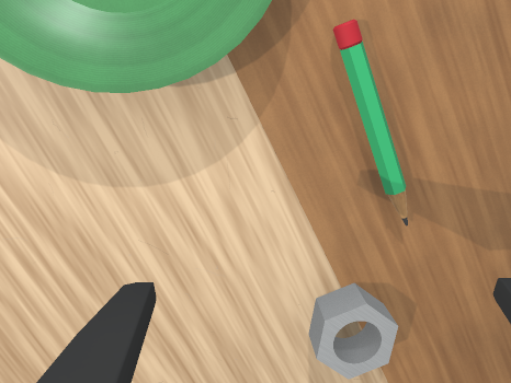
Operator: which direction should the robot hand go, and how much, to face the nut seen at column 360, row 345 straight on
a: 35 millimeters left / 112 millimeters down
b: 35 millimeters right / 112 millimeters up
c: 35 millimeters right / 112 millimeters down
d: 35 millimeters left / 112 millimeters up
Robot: c
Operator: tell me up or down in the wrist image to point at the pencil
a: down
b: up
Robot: b
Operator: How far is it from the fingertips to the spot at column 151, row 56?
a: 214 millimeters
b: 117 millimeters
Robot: b
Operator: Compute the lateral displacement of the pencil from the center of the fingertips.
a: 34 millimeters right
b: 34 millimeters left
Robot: a
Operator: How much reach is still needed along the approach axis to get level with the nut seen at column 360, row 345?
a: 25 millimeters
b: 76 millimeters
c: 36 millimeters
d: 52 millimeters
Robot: b
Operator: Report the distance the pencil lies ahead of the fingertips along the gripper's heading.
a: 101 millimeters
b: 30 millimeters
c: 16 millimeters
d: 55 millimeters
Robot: a
